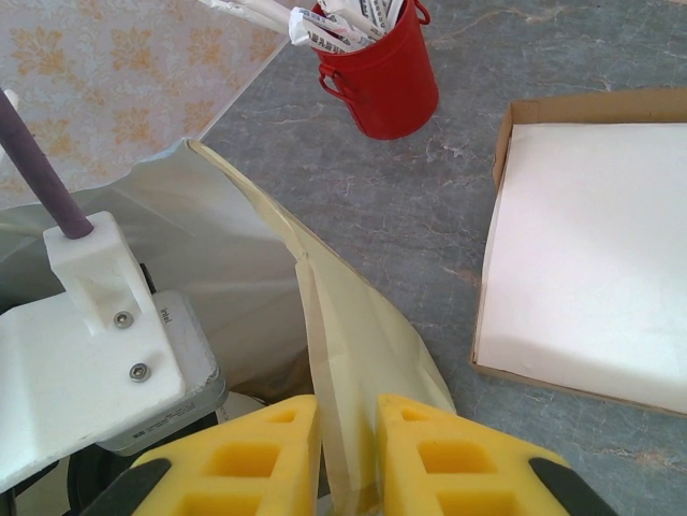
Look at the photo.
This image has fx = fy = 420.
1. The paper bag at pixel (210, 237) and the small red bucket at pixel (384, 83): which one is closer to the gripper's fingertips? Return JSON.
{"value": "paper bag"}
2. If the paper bag at pixel (210, 237) is the reference, is the cardboard box at pixel (633, 106) closer to the camera or farther away? Return JSON.
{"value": "farther"}
3. hey, in this photo is the cardboard box at pixel (633, 106) on the left or right side of the paper bag at pixel (210, 237)? Return JSON.
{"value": "right"}
4. Relative to the paper bag at pixel (210, 237), is the cardboard box at pixel (633, 106) up or down in the image? Return JSON.
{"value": "up"}
